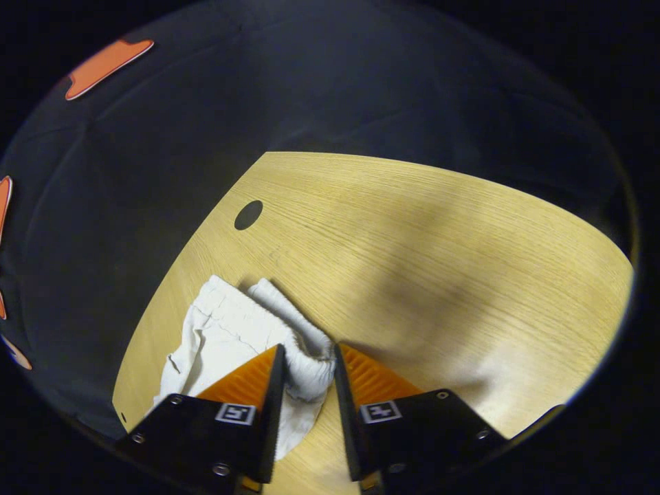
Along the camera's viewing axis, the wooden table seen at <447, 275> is 159 mm out.
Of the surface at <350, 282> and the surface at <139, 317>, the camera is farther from the surface at <139, 317>.
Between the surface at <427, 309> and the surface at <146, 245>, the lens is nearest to the surface at <427, 309>.
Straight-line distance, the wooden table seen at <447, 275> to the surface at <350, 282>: 84 mm.
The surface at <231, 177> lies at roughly 413 mm from the camera.
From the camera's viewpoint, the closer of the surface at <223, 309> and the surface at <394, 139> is the surface at <223, 309>.
